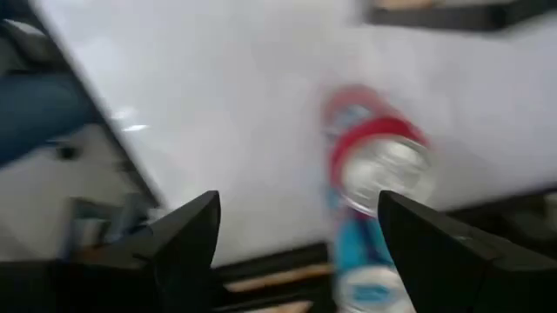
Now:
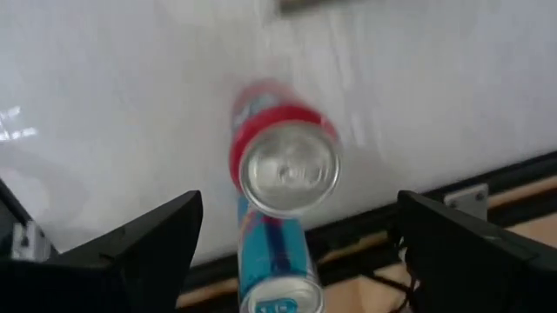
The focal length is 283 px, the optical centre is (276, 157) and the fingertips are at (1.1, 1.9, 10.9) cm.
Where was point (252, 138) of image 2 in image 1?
[348, 148]
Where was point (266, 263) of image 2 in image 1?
[359, 253]
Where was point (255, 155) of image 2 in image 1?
[352, 163]
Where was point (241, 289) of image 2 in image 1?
[335, 273]
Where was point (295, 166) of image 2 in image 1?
[389, 172]
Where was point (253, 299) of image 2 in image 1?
[347, 283]
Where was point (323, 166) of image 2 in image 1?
[415, 171]
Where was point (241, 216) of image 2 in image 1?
[329, 209]
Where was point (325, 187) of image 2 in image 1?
[416, 189]
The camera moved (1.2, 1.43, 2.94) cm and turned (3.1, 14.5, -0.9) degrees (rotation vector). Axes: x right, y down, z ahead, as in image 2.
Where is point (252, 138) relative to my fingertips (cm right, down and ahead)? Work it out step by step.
Same point in image 1: (348, 148)
Lens distortion: small
With the camera's turn undone = (348, 148) rotated by (-3.1, -14.5, 0.9) degrees = (275, 164)
Shift in y = 164 − 138 = 26 px
Pixels from centre = 164 − 157 = 7 px
Depth = (focal length × move down − pixels from centre × move ahead) ÷ shift = (283 × 1.43 − 7 × 2.94) ÷ 26 = (404.69 − 20.58) ÷ 26 = 384.11 ÷ 26 = 14.8 cm
Right of the camera = (x − centre x) × depth ÷ focal length = (252 − 276) × 14.8 ÷ 283 = -1.3 cm
Down from the camera = (y − centre y) × depth ÷ focal length = (138 − 157) × 14.8 ÷ 283 = -1.0 cm
Offset = (right, down, depth) − fingertips = (-1.3, -1.0, 14.8) − (1.1, 1.9, 10.9) = (-2.4, -2.9, 3.9) cm
Would the fingertips close on that exact spot? no
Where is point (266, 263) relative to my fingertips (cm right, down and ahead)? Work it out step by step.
Same point in image 1: (359, 253)
Lens distortion: small
With the camera's turn undone = (359, 253) rotated by (-3.1, -14.5, 0.9) degrees = (284, 267)
Shift in x = 284 − 266 = 18 px
Pixels from centre = 284 − 276 = 8 px
Depth = (focal length × move right − pixels from centre × move ahead) ÷ shift = (283 × 1.2 − 8 × 2.94) ÷ 18 = (339.6 − 23.52) ÷ 18 = 316.08 ÷ 18 = 17.6 cm
Right of the camera = (x − centre x) × depth ÷ focal length = (266 − 276) × 17.6 ÷ 283 = -0.6 cm
Down from the camera = (y − centre y) × depth ÷ focal length = (263 − 157) × 17.6 ÷ 283 = 6.6 cm
Offset = (right, down, depth) − fingertips = (-0.6, 6.6, 17.6) − (1.1, 1.9, 10.9) = (-1.7, 4.7, 6.7) cm
Would the fingertips close on that exact spot? no
